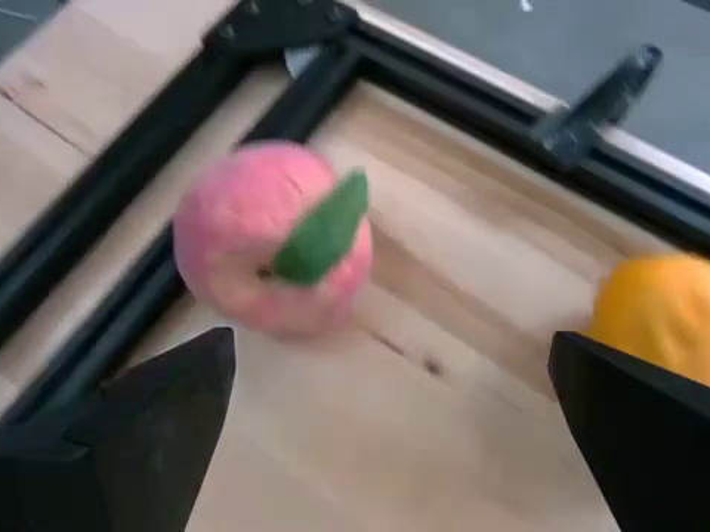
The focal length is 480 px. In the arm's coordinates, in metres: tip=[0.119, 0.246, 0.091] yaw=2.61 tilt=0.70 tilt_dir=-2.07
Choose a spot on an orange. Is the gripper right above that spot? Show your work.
Orange: at (679, 319)
Going straight down, the gripper lands at: (390, 397)
Gap right in the picture: about 0.113 m
Gap up in the picture: about 0.026 m
Picture right, in the arm's axes = (cos(yaw), sin(yaw)) = (cos(2.61), sin(2.61)) = (-0.862, 0.507)
Picture up, in the arm's axes = (-sin(yaw), cos(yaw)) = (-0.507, -0.862)
Move = gap right * picture right + gap up * picture up = 0.113 * (-0.862, 0.507) + 0.026 * (-0.507, -0.862) = (-0.111, 0.035) m
New position = tip + move = (0.119, 0.246) + (-0.111, 0.035) = (0.008, 0.281) m
Length of the move = sqrt((-0.111)^2 + 0.035^2) = 0.116 m
Lined up (within 0.02 m)? 0.116 >= 0.02, so no
